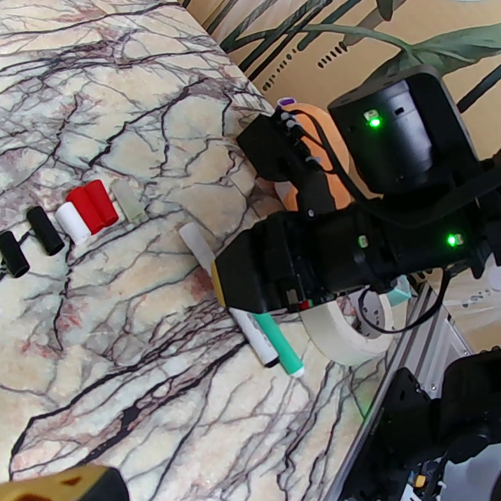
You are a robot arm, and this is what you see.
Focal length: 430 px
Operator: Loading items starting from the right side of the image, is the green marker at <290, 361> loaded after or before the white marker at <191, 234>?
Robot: before
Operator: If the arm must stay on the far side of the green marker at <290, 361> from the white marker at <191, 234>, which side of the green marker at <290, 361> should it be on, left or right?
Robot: right
